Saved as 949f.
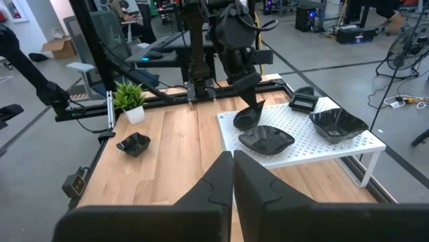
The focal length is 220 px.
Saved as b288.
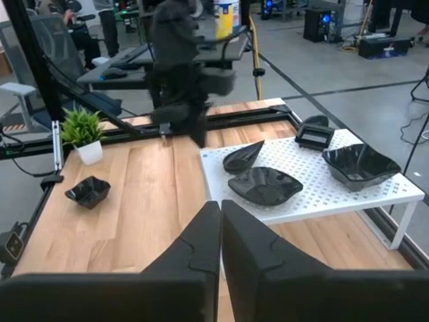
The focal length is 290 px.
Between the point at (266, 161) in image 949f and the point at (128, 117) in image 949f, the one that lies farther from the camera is the point at (128, 117) in image 949f.
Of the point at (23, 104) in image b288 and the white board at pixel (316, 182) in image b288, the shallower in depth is the white board at pixel (316, 182) in image b288.
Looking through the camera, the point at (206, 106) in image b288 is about 48.6 cm away.
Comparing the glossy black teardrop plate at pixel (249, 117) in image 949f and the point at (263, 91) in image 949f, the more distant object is the point at (263, 91) in image 949f.
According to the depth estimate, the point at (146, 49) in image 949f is 141.3 cm from the camera.
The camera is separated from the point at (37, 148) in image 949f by 217.0 cm.
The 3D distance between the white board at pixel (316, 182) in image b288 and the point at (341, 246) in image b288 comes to 14.6 cm.
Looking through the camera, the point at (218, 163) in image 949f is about 8.7 cm away.
